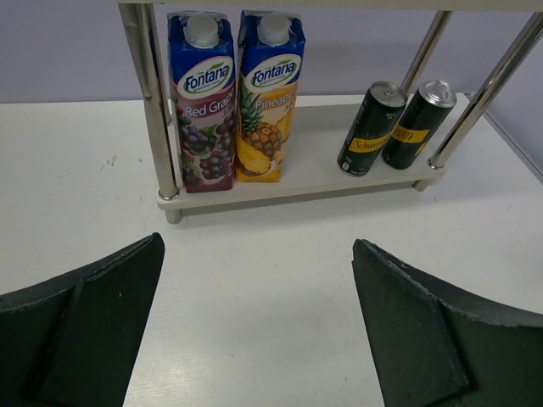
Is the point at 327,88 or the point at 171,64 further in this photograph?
the point at 327,88

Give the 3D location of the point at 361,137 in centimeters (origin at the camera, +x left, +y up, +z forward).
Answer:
(-13.3, 9.9, 48.3)

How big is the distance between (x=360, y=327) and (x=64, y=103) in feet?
2.270

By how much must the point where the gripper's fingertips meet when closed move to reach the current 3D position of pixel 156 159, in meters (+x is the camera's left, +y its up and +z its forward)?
(0.138, 0.076, 0.270)

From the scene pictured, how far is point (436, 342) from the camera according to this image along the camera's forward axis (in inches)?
2.97

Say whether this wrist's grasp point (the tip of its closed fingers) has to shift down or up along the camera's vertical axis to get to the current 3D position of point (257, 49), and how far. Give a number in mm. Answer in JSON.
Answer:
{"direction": "up", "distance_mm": 180}

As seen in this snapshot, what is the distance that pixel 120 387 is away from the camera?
0.110 meters

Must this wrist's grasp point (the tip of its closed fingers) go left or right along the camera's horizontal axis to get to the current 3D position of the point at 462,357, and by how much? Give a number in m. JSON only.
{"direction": "right", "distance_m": 0.044}

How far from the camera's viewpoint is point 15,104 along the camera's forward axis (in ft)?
2.121

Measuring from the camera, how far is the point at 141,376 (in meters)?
0.399

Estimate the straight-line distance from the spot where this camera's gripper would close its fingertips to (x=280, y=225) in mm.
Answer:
404

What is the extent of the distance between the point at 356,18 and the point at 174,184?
49.7 cm

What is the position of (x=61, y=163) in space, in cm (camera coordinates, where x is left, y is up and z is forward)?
(36.5, 7.4, 57.5)

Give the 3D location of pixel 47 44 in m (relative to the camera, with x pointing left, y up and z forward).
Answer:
(0.394, 0.284, 0.579)

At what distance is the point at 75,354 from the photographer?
84mm

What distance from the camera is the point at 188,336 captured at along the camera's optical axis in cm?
43.3

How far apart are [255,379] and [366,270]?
0.346 metres

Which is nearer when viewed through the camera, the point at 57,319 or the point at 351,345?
the point at 57,319

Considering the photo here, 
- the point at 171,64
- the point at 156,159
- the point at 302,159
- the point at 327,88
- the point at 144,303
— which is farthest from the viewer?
the point at 327,88

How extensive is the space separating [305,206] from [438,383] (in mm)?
509

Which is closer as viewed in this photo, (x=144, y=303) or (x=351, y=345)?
(x=144, y=303)

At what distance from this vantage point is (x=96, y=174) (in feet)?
1.870

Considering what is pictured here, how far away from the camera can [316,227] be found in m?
0.558

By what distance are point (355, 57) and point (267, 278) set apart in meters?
0.527

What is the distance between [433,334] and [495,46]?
956 millimetres

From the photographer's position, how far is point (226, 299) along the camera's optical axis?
1.535 ft

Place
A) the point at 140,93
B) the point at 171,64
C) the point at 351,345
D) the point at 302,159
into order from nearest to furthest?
the point at 171,64 < the point at 351,345 < the point at 302,159 < the point at 140,93
